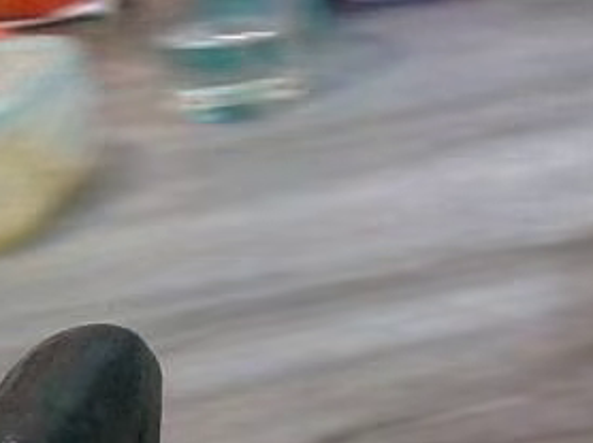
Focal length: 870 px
### Which lies at a shorter distance from the camera: the spot at [577, 79] or the spot at [216, 412]?
The spot at [216, 412].

### Would you say the spot at [463, 280] is behind the spot at [534, 199], depth-wise, from the camera's view? True or false?
False.

### Does the spot at [186, 118] sit beyond the 20 cm mark from the camera? True or false?
True.

### How far does the camera sit from the spot at [587, 160]?
~26.2 cm.

### Tell me the distance between the spot at [577, 79] and the spot at [534, 199].
~10.5 cm.

### What's the distance from my viewpoint to the spot at [37, 211]?
~27.0 cm.

